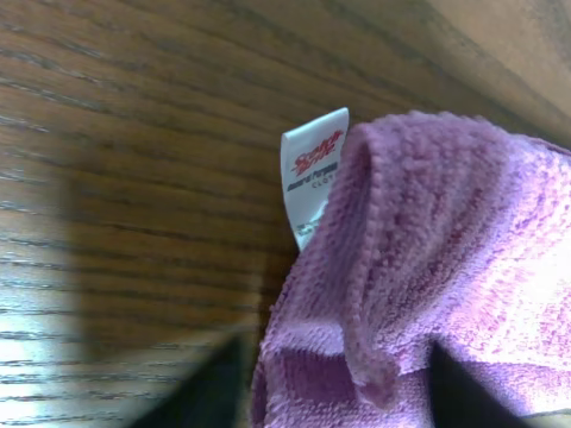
- how far away is the white tag at (313, 142) from the camera in this shot
- About 0.109m
- how far to the purple cloth at (503, 250) from the fingertips
- About 0.067m
- Check whether the end effector's approach axis comes within 0.021m of the white tag at (313, 142).
- Nope
